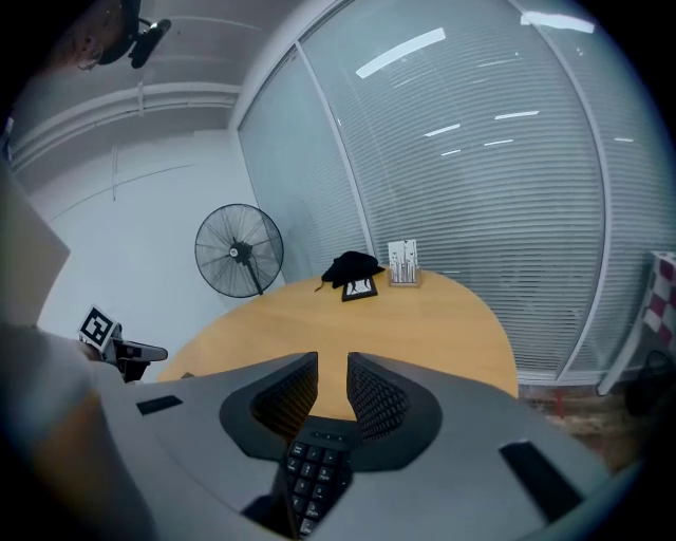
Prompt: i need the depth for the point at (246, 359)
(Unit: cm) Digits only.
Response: 31.9

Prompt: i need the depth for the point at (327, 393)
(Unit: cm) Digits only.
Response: 20.3

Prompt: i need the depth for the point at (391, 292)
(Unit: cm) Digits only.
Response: 45.8

